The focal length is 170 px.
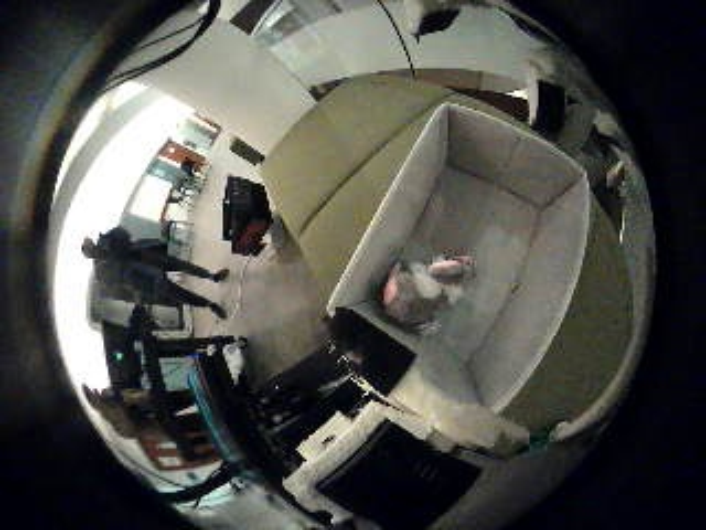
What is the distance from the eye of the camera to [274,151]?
0.703 meters

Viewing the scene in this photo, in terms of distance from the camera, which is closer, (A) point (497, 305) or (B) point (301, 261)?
(A) point (497, 305)

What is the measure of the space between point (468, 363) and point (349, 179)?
513 millimetres

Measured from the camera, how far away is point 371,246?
202 mm

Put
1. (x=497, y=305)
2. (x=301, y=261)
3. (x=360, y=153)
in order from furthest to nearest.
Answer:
(x=301, y=261), (x=360, y=153), (x=497, y=305)

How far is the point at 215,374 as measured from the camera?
17.4 centimetres

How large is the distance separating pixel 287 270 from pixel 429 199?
40.57 inches

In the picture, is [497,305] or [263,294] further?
[263,294]

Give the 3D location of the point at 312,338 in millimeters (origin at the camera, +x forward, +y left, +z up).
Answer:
(944, 227, -481)

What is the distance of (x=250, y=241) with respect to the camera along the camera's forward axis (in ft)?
3.248

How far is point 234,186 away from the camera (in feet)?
2.692

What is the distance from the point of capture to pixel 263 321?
46.32 inches

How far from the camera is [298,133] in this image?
2.058ft

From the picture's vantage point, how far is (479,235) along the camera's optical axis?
252 mm

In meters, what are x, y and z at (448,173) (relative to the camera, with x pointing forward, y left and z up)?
(0.288, -0.208, 0.182)

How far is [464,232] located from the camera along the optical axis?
267 mm

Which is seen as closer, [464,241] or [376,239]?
[376,239]

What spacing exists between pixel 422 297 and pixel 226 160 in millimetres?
4360

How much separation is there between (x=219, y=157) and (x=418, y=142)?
17.335 ft

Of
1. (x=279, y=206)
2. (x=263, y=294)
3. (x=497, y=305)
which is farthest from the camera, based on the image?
(x=263, y=294)

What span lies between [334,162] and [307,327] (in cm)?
90.7

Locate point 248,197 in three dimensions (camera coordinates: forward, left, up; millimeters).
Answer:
(863, 607, 378)

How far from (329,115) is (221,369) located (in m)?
0.862
